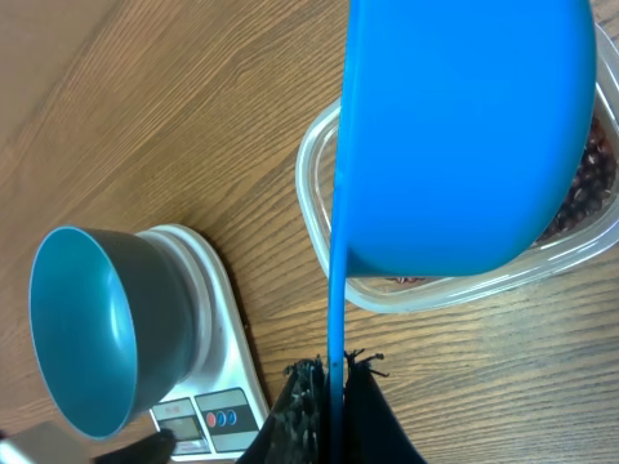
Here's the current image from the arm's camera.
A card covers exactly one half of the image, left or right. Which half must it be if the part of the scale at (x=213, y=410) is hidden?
left

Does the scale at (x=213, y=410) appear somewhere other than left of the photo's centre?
no

